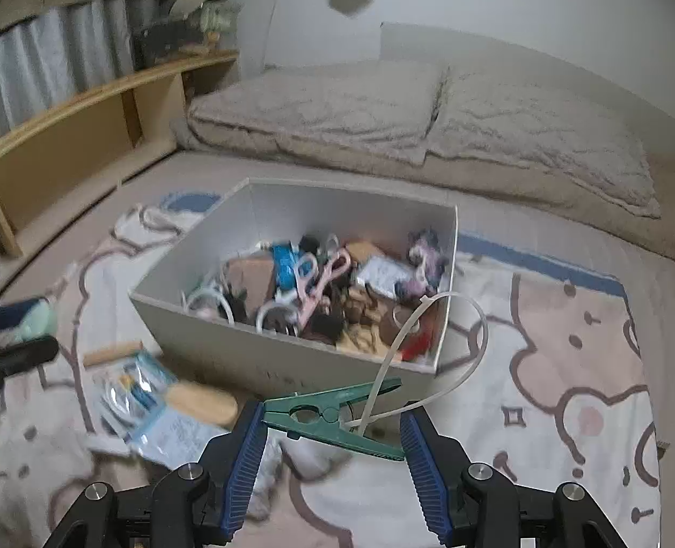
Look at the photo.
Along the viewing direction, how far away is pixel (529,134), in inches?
about 26.6 inches
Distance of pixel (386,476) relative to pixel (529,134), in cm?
about 81.0 centimetres
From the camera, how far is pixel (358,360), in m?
about 0.227 metres
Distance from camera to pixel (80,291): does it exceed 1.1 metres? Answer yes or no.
no
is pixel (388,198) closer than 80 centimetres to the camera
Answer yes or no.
yes
